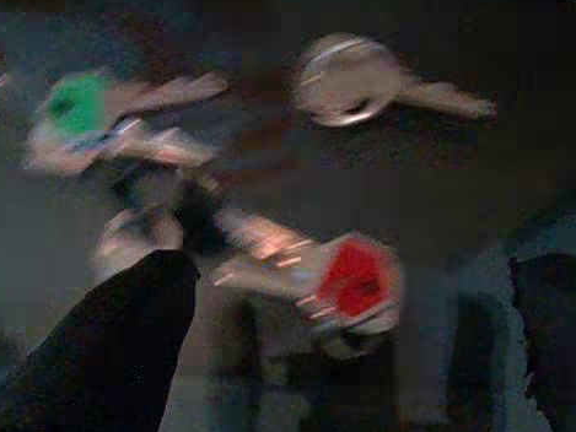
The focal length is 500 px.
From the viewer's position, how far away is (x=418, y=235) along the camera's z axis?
139 millimetres

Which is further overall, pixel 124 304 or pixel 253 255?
pixel 253 255

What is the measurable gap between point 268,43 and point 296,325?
0.086 metres

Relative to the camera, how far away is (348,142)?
148 mm

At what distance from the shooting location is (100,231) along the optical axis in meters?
0.146

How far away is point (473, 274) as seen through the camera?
13.5 centimetres

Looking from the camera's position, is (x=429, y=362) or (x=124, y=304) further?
(x=429, y=362)

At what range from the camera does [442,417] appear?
0.126 m

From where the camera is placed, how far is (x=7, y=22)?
16.7cm

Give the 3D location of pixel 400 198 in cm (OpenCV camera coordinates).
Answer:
(3.3, -0.5, 14.2)

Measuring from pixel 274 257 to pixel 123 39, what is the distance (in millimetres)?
86

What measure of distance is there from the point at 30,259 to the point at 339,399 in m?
0.095

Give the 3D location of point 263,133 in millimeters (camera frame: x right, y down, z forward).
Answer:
(-7, -25, 150)

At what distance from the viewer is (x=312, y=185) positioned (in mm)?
145

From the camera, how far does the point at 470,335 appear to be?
5.14 inches

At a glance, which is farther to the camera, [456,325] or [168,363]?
[456,325]

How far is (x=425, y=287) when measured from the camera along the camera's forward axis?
135mm

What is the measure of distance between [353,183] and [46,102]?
0.097 meters

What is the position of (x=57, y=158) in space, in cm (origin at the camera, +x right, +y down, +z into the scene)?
(-6.8, -1.7, 15.1)

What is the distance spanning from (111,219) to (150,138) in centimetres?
2.6
